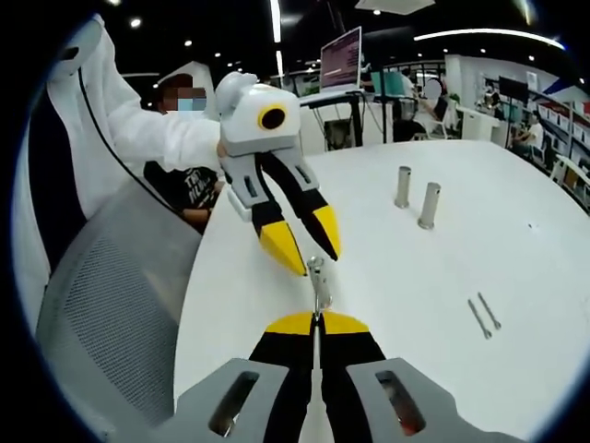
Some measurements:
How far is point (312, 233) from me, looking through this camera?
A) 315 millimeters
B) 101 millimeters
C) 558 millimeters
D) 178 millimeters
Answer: D) 178 millimeters
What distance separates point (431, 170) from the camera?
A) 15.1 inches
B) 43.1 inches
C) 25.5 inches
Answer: A) 15.1 inches
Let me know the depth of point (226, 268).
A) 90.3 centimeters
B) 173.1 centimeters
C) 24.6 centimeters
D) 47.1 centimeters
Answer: C) 24.6 centimeters
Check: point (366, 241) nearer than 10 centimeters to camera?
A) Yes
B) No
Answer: B) No
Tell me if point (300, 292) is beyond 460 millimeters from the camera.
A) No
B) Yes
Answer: A) No
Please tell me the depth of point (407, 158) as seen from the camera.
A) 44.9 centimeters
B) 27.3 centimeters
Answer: A) 44.9 centimeters
